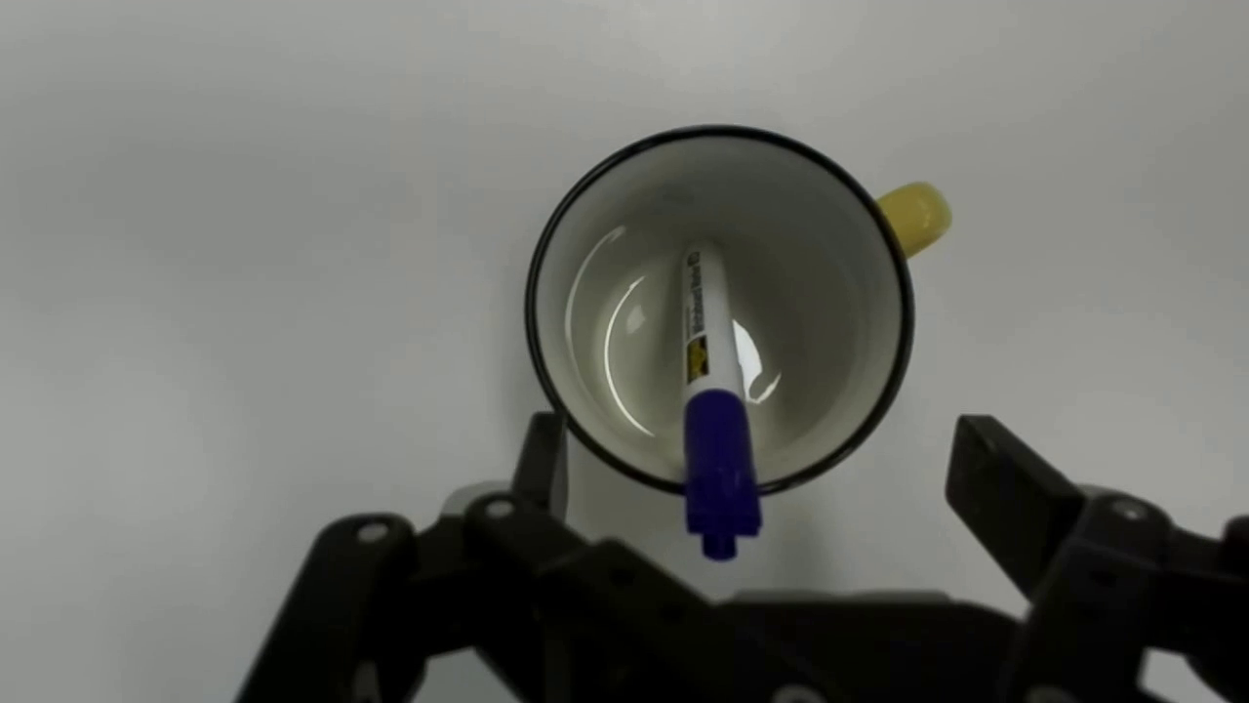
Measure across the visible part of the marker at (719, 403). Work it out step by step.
True size ≈ 1.4 cm
Edges: (684, 405), (744, 402)
Size in pixels = sqrt((744 - 684)^2 + (405 - 402)^2) = 60 px
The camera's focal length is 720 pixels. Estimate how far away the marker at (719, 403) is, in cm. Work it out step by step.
Depth = focal length * true size / size in pixels = 720 * 1.4 / 60 = 16.8 cm
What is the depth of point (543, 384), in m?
0.170
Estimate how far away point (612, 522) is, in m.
0.256
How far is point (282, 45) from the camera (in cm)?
29.0
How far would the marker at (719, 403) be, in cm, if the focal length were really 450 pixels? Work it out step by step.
Depth = focal length * true size / size in pixels = 450 * 1.4 / 60 = 10.5 cm
